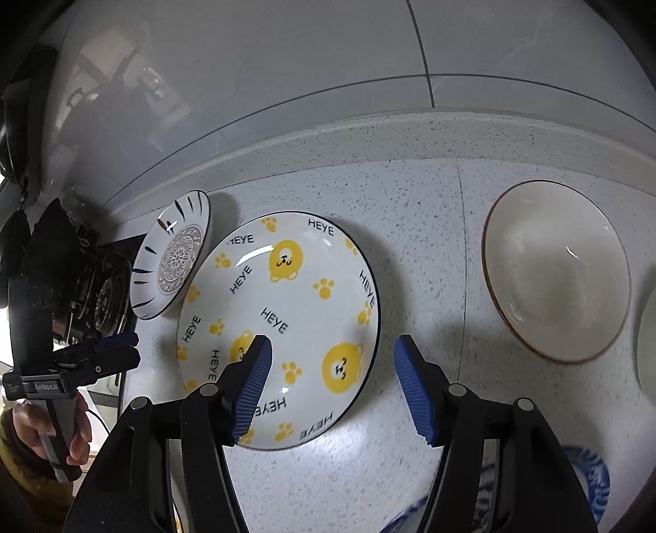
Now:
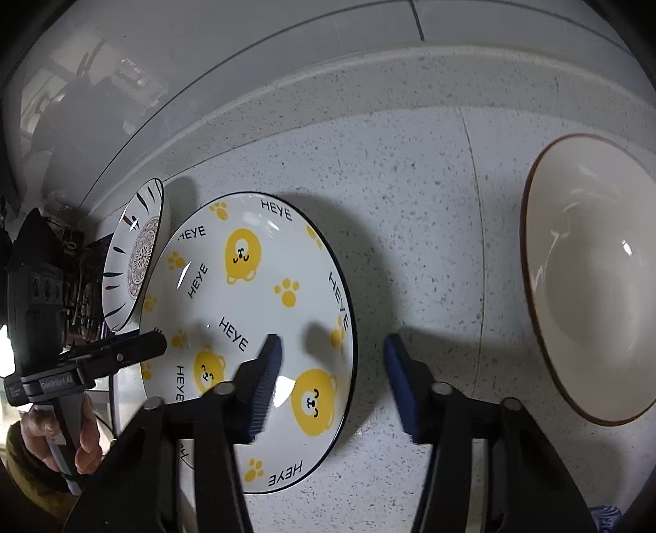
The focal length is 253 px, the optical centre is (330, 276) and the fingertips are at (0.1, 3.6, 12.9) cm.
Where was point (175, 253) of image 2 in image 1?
[222, 254]
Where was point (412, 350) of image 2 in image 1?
[415, 331]
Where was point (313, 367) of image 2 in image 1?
[342, 342]
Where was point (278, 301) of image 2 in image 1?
[315, 295]
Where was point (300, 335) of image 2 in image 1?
[332, 319]
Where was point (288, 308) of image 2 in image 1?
[324, 299]
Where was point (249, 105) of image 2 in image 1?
[295, 142]
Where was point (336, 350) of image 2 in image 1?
[363, 325]
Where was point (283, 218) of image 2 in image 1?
[326, 233]
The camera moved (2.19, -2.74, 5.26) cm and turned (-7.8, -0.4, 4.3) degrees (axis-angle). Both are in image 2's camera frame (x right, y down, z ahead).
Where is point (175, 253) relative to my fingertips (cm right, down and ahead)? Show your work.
In image 1: (222, 254)
Lens distortion: too large to triangulate
Depth: about 17.9 cm
Right of the camera: about -12.8 cm
Down from the camera: about -1.9 cm
From the fingertips = (right, down, depth) - fingertips = (-12.8, -1.9, 17.9) - (0.1, 3.6, 12.9) = (-12.9, -5.5, 5.0) cm
If I closed now, would that point be between the fingertips? no
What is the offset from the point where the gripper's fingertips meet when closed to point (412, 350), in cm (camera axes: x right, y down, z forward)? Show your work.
In image 1: (415, 331)
Lens distortion: small
With the camera's turn undone = (415, 331) rotated by (7.8, 0.4, -4.3) degrees = (418, 289)
Disparity in y = 289 - 350 = -61 px
Pixels from centre = 289 - 276 = 13 px
Depth = (focal length * move down - pixels from centre * move ahead) / disparity = (253 * (-2.74) - 13 * 5.26) / (-61) = (-693.22 - 68.38) / (-61) = -761.6 / (-61) = 12.5 cm
Right of the camera: about 4.4 cm
Down from the camera: about 3.9 cm
From the fingertips = (right, down, depth) - fingertips = (4.4, 3.9, 12.5) - (0.1, 3.6, 12.9) = (4.3, 0.3, -0.4) cm
If I closed now, would that point be between the fingertips? maybe
